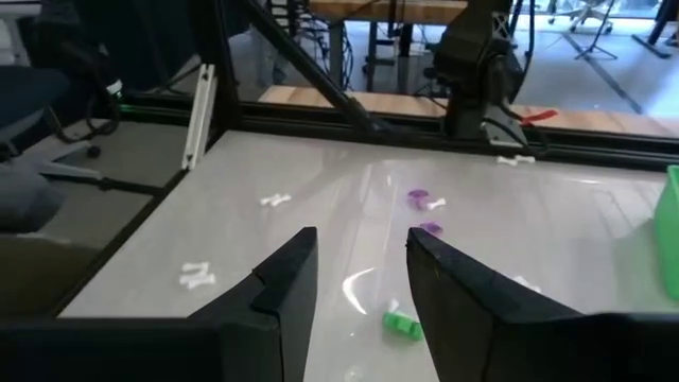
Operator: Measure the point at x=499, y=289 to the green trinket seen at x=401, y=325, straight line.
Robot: Roughly 22.4 cm
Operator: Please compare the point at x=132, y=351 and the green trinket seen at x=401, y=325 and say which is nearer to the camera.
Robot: The point at x=132, y=351
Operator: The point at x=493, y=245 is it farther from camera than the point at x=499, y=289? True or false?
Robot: True
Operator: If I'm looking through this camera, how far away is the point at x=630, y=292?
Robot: Roughly 30.9 cm
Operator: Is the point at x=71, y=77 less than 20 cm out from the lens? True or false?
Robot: False
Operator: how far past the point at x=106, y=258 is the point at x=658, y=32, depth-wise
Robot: Roughly 301.2 cm
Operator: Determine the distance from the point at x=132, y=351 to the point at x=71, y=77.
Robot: Roughly 68.8 cm
